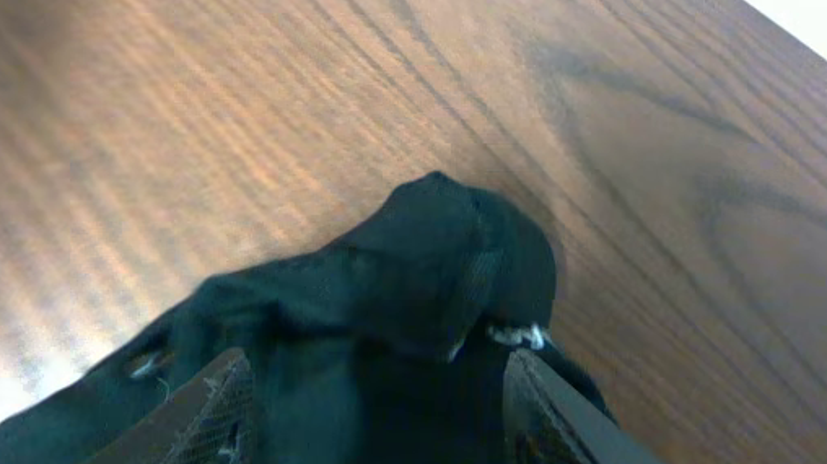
Input: side-to-side offset of the black cloth at x=358, y=318 from fingertips
In inches, please.
Output: Best guess: 0.2 in left.
Input: How far forward must the end effector still travel before its fingertips come level with the black cloth at x=358, y=318 in inches?
Output: Roughly 1.7 in ahead of the tips.
